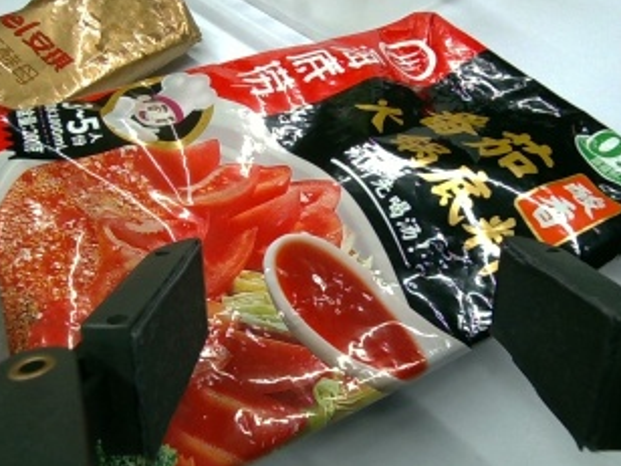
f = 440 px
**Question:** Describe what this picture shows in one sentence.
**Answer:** A shiny red and black food packet with pictures of cut tomatoes and a spoonful of red sauce lies between two black gripper jaws, with part of a gold packet behind it.

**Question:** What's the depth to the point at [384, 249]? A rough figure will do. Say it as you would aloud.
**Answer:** Twelve centimetres.

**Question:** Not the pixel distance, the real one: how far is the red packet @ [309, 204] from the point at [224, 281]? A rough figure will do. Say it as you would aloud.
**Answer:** Three centimetres.

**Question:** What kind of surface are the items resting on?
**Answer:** They are resting on a smooth, whitish surface.

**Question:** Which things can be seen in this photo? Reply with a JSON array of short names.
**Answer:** ["red and black food packet", "gold packet", "black gripper jaws", "white surface"]

